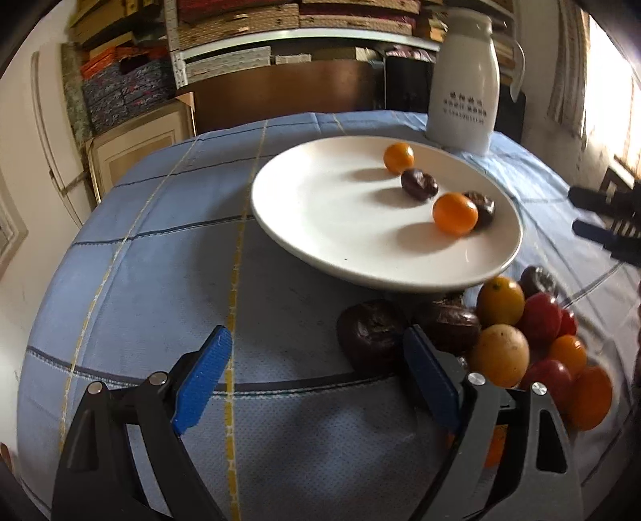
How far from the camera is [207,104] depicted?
843 millimetres

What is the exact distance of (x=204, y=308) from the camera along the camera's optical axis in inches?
6.46

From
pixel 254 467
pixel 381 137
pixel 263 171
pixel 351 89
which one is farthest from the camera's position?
pixel 351 89

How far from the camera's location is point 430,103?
36.2 cm

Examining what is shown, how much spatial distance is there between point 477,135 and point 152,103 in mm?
1319

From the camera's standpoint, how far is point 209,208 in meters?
0.254

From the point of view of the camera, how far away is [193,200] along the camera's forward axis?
271mm

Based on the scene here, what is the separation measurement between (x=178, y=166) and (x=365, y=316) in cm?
40.4

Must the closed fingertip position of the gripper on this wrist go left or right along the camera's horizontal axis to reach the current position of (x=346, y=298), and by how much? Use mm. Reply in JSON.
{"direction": "right", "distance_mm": 20}

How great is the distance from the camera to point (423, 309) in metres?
0.121

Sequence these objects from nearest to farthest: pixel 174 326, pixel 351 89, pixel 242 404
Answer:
pixel 242 404 < pixel 174 326 < pixel 351 89

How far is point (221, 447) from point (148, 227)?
0.809 feet

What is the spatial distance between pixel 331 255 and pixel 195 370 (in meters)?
0.122

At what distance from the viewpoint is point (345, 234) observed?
0.200 meters

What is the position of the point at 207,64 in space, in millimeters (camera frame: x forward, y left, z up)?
(750, 492, 892)

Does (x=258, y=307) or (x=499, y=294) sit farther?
(x=258, y=307)

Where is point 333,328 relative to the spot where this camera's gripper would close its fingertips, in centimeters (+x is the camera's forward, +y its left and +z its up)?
(2.0, -1.1, -0.6)

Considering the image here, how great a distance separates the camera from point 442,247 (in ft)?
0.608

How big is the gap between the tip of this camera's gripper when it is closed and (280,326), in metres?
0.033

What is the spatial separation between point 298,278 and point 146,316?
12.8 centimetres

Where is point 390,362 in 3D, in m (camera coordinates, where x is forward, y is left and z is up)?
(0.118, -0.038, -0.052)

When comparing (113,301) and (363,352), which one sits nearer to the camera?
(363,352)

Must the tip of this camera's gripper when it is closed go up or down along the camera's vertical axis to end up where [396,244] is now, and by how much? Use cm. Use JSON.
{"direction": "up", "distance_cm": 5.0}

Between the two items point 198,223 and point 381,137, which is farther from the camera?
point 381,137

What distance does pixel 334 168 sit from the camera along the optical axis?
0.279 m

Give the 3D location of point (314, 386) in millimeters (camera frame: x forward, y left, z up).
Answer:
(126, 1, -68)

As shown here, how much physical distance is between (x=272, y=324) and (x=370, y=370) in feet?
0.227
